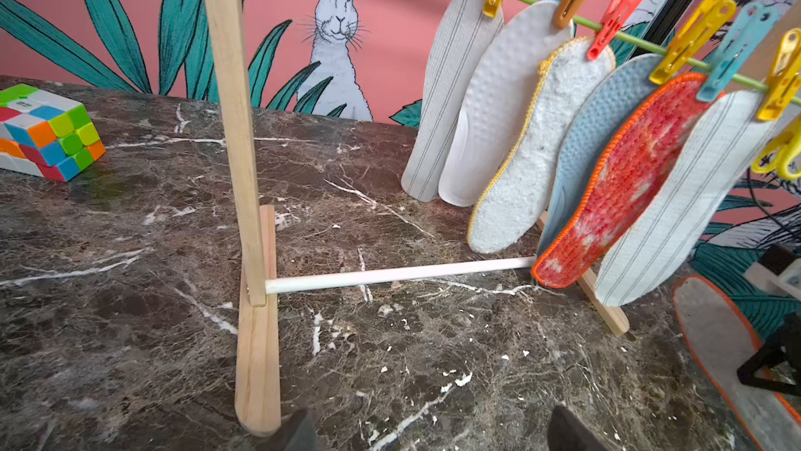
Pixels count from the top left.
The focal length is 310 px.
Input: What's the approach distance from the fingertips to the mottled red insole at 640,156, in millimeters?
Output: 204 millimeters.
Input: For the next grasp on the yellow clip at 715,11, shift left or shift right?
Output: Right.
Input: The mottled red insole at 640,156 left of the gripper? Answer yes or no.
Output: No.
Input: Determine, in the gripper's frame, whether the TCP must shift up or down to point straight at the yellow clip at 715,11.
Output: Up.
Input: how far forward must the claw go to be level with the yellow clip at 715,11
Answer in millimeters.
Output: 171 millimeters.
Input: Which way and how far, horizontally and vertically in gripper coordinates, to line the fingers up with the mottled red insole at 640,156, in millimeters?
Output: Right: 182 millimeters, up: 36 millimeters.
